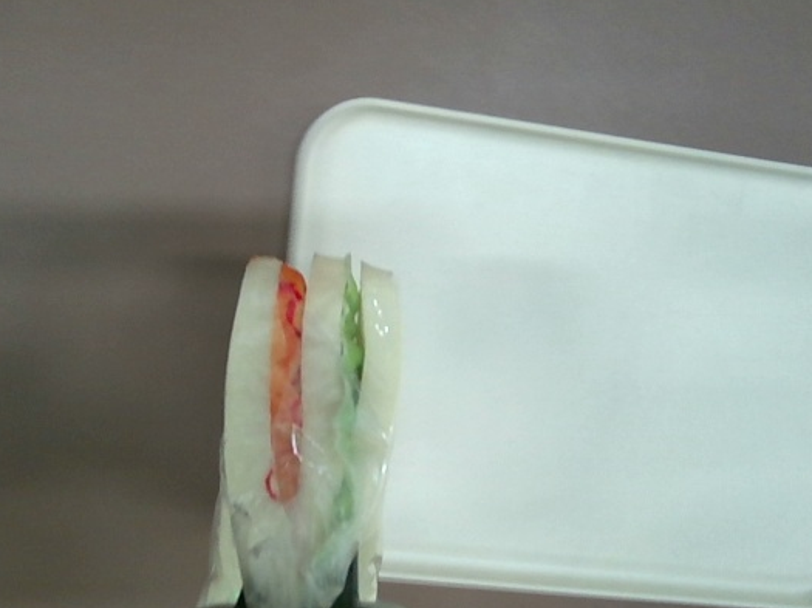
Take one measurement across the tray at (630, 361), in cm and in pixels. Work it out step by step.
Actual span ≈ 27.7 cm
Edges: (566, 595), (603, 137)
Apparent span = √((603 - 566)² + (595 - 137)²) = 459 px
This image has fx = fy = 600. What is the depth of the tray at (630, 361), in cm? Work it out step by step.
Distance = focal length · actual span / apparent span = 600 · 27.7 / 459 = 36.2 cm
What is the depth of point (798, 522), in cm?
37.6
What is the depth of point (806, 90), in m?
0.305
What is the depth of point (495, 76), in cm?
29.6
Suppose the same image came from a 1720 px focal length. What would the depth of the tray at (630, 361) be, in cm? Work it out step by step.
Distance = focal length · actual span / apparent span = 1720 · 27.7 / 459 = 103.8 cm
